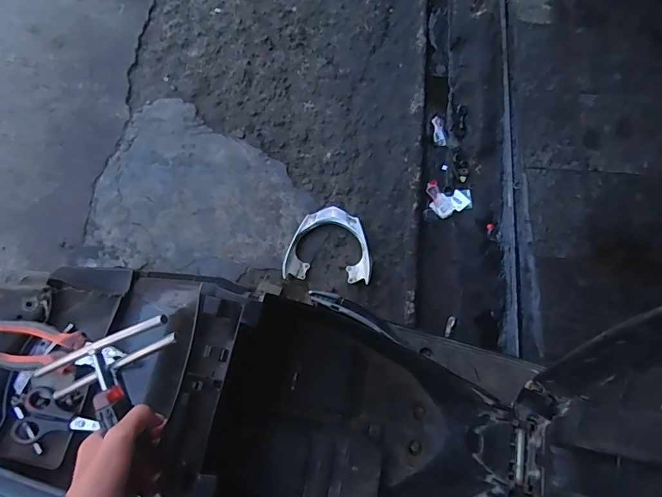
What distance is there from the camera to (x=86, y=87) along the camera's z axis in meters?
1.546

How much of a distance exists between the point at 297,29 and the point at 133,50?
0.632 m

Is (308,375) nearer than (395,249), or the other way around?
(308,375)

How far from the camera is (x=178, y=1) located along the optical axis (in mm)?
1666

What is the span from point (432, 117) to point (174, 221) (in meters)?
0.946

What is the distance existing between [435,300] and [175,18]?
1468 millimetres

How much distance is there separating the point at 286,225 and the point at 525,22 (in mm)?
1152

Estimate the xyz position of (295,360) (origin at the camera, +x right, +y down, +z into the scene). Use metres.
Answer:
(-0.052, 0.164, 0.611)

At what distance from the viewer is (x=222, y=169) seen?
4.605 ft

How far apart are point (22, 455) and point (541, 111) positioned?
61.76 inches

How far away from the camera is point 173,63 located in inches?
62.11

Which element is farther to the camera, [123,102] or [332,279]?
[123,102]

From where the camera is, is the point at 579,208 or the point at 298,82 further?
the point at 298,82

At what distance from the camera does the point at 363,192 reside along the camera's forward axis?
1.362 metres

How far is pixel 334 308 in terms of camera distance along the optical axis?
29.07 inches

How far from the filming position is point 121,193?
138.2 centimetres

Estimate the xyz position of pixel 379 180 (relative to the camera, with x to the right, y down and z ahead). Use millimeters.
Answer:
(160, -224, 1373)

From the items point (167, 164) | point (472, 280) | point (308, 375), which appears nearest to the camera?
point (308, 375)

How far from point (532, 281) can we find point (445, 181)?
42.0 centimetres

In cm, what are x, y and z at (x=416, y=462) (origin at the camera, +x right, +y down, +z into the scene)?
(12.9, 32.1, 62.3)

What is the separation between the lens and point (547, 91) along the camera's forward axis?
55.71 inches

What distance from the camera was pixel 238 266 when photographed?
1296 millimetres

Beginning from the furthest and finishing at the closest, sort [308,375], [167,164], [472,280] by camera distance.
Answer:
[167,164] → [472,280] → [308,375]
